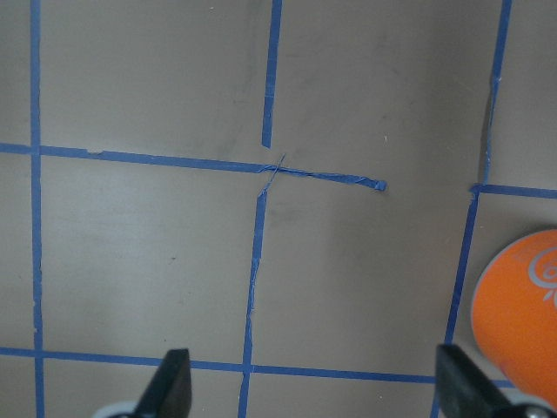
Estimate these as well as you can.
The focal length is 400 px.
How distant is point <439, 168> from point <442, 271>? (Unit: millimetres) 118 mm.
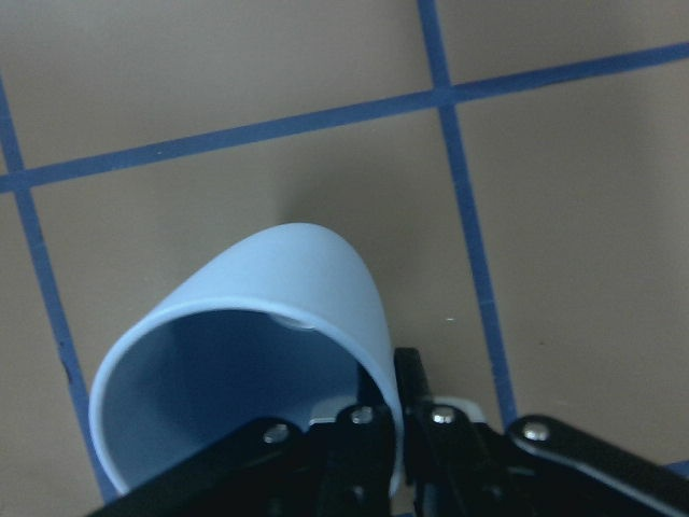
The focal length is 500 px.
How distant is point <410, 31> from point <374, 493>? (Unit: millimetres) 242 mm.
